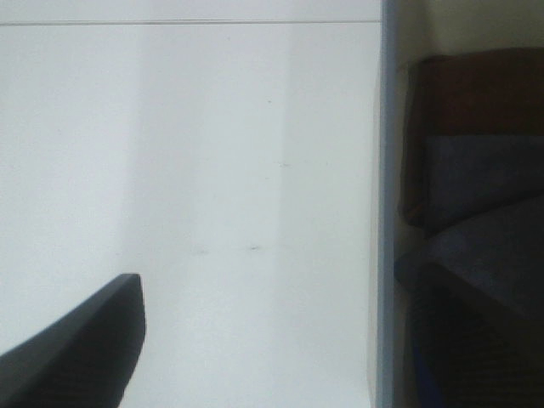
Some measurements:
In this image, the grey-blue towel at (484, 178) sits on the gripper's right.
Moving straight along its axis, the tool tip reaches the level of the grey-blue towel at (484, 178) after 238 mm.
